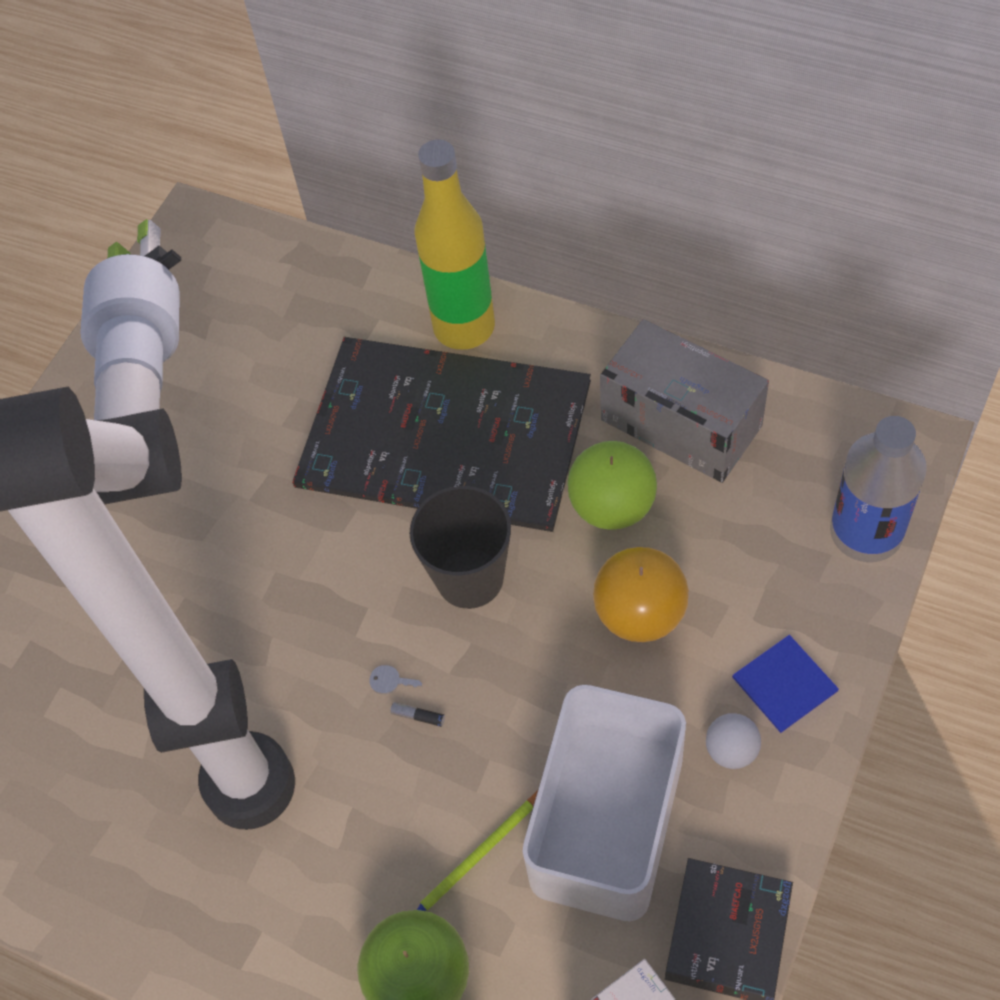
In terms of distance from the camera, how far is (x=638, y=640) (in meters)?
1.174

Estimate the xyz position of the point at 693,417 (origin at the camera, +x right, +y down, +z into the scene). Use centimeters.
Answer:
(16.4, -7.0, 122.3)

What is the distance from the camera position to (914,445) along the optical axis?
3.715 feet

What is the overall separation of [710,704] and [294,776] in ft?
1.115

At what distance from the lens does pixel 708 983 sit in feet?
3.407

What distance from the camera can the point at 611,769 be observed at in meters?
1.147

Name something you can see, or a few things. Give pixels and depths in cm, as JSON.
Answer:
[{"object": "key", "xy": [389, 680], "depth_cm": 119.9}, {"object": "battery", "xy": [417, 714], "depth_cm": 117.5}]

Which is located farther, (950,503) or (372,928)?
(950,503)

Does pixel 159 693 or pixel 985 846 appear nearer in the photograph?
pixel 159 693

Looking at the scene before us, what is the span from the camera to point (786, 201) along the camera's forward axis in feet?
4.736

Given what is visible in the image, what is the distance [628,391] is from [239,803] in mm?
470

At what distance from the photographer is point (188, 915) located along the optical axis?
3.664 feet

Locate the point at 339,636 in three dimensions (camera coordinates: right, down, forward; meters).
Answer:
(-0.136, 0.116, 1.227)

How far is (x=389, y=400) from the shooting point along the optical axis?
4.372 feet

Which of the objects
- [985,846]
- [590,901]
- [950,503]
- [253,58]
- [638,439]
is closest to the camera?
[590,901]

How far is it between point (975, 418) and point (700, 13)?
0.582 m

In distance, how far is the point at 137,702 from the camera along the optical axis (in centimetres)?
121.0

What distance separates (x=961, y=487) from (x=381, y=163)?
1124 millimetres
